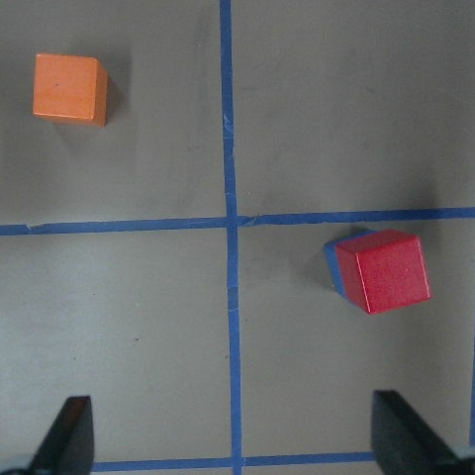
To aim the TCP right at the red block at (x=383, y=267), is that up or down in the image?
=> up
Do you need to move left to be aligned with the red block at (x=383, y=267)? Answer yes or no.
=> no
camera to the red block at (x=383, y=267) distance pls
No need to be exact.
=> 339 mm
